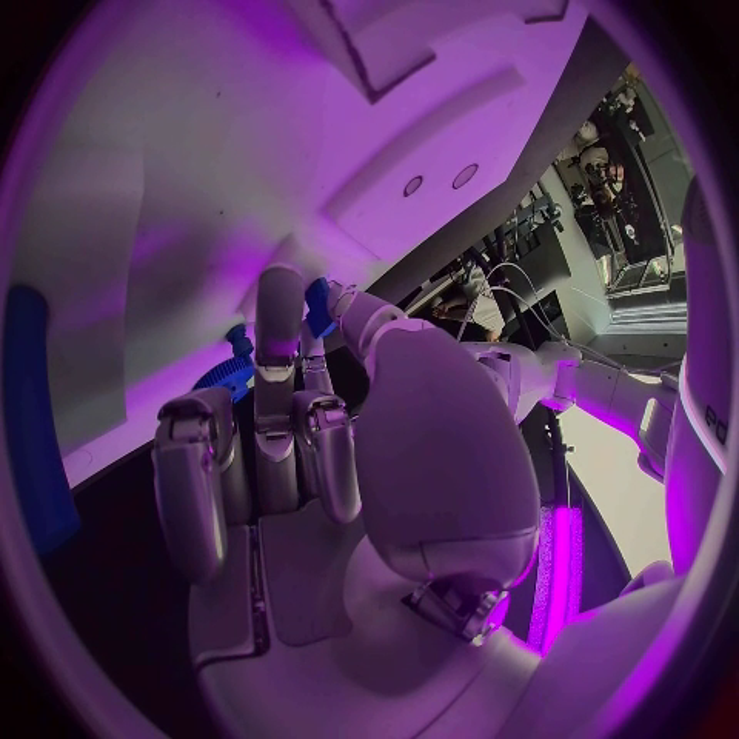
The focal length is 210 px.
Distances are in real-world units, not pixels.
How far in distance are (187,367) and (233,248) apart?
3.42 inches

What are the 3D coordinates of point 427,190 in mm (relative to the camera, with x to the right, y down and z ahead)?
(39, -87, 105)

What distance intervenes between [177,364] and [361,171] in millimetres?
134

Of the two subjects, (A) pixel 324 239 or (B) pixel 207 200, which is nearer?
(B) pixel 207 200

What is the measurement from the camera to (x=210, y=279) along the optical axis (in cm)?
7.2

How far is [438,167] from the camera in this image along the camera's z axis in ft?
0.287

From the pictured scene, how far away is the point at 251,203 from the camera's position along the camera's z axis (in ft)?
0.191

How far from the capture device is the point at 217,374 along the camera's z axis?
14.3cm

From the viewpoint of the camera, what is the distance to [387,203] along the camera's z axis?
3.89 inches

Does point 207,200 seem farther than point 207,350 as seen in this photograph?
No

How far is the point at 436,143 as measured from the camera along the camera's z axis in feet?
0.231

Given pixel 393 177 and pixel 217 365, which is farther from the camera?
pixel 217 365

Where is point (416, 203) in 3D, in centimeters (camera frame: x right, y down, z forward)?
(3.4, -8.5, 11.6)

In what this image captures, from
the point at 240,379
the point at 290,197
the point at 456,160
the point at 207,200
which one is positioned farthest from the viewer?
the point at 240,379

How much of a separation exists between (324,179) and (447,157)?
2.67 inches

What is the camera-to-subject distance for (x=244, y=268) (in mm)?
83

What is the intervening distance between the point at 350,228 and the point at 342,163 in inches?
1.31

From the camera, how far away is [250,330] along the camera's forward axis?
136 mm

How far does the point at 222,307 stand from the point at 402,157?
10.7 centimetres

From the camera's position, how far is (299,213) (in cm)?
7.8

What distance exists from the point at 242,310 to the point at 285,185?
0.225 feet

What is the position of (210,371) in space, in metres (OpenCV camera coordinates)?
(-0.123, 0.002, 0.140)

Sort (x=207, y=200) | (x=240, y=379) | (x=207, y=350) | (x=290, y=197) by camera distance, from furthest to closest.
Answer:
(x=240, y=379) → (x=207, y=350) → (x=290, y=197) → (x=207, y=200)
